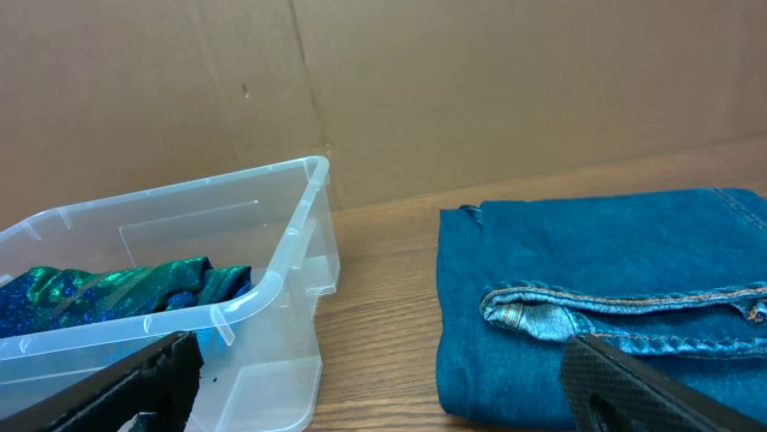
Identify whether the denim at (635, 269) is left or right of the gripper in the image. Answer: Right.
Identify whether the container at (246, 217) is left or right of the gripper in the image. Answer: Left.
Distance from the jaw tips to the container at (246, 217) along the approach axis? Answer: About 14.2in.
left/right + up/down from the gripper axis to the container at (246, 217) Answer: 6.6in left and 5.2in down.
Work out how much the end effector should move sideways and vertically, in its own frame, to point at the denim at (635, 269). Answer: 8.0in right and 3.8in down.
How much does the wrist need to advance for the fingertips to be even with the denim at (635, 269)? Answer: About 7.6in.
